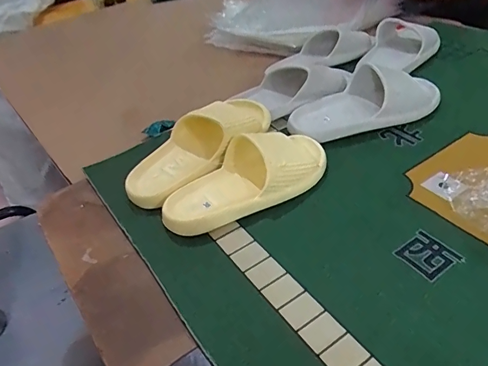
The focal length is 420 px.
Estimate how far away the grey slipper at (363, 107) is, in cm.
68.1
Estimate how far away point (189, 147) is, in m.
0.576
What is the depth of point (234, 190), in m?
0.532
